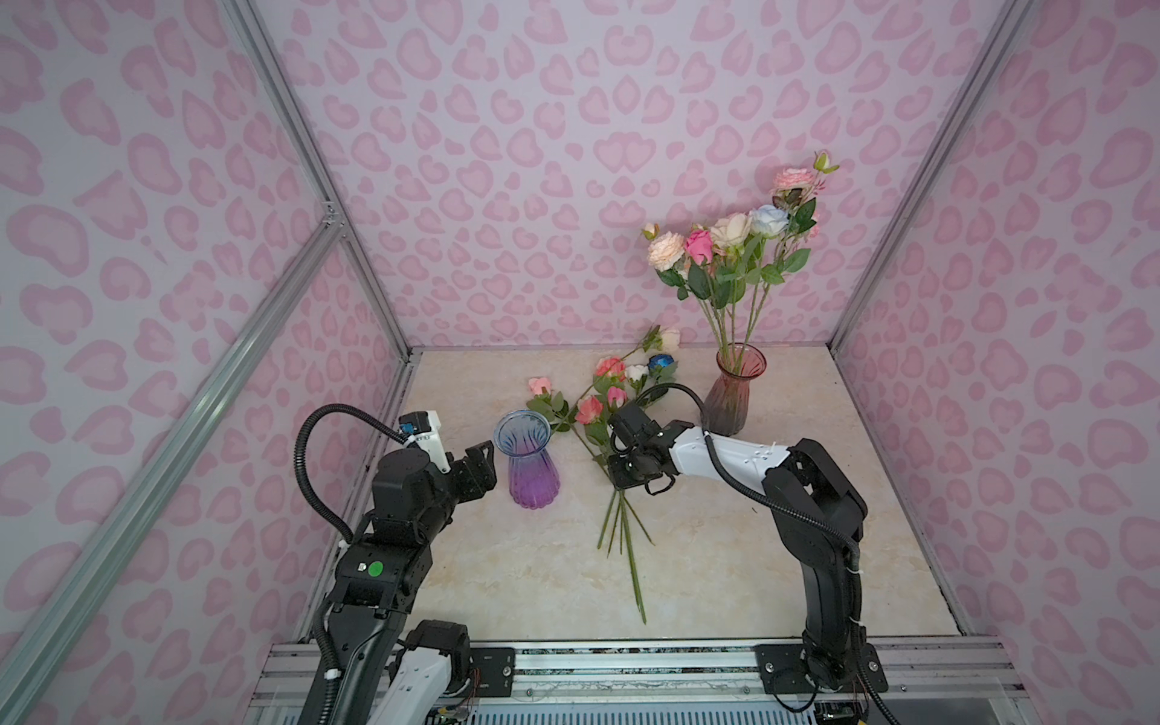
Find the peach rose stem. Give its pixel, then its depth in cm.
(666, 250), 78.9 cm
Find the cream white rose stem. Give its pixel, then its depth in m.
(730, 231), 0.795 m
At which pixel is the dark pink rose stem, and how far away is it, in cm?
(699, 246), 77.4 cm
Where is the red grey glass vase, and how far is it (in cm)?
(725, 403), 98.6 cm
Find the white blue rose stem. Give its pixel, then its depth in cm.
(772, 222), 79.9 cm
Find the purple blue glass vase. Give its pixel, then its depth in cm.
(522, 435), 85.0 cm
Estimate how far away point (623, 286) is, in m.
1.127
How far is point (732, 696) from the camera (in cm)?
72.7
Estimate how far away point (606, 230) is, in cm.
101.5
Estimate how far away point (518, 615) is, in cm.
81.2
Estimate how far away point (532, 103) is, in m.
0.827
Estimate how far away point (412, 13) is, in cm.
72.5
